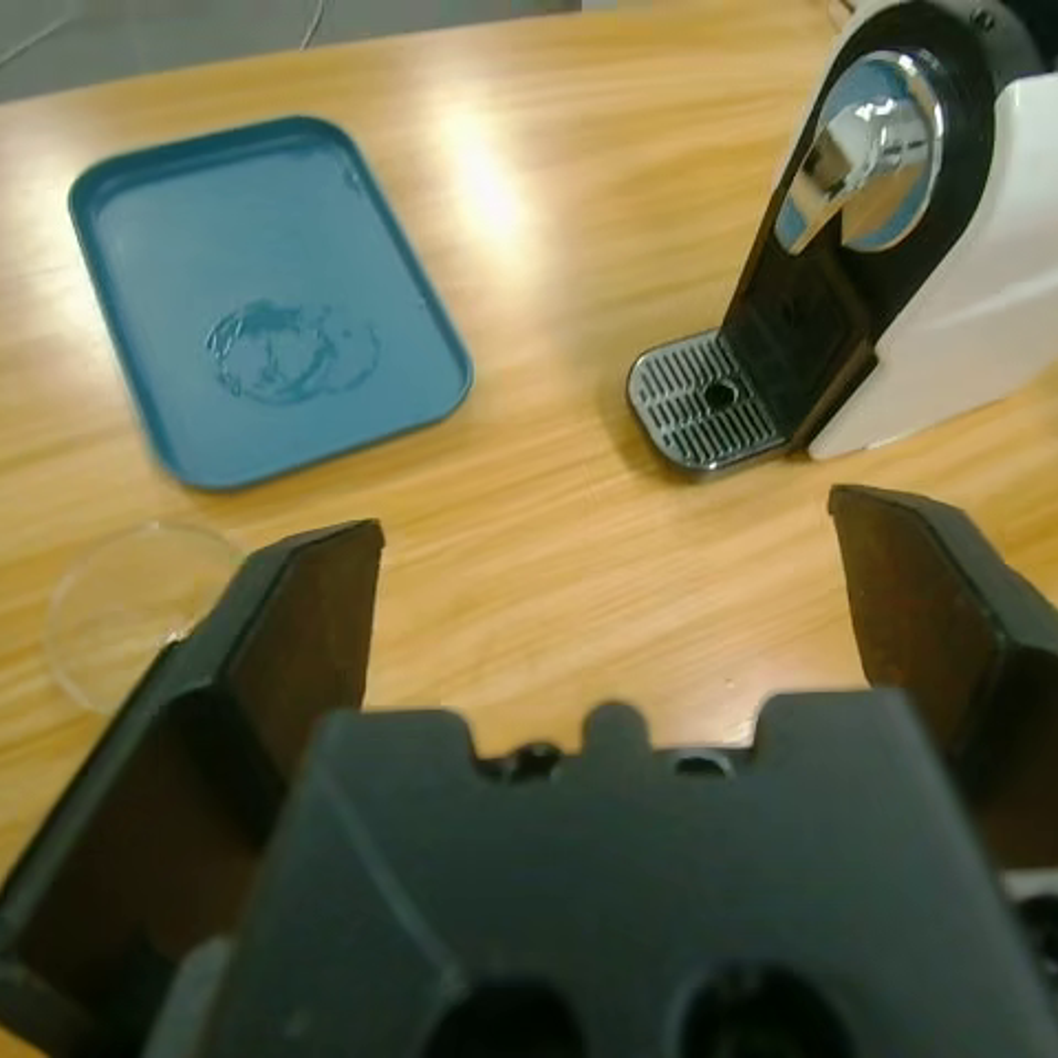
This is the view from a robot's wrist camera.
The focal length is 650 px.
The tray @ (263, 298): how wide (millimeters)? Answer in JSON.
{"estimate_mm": 172}
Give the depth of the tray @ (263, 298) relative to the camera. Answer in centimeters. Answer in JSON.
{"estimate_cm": 37.9}
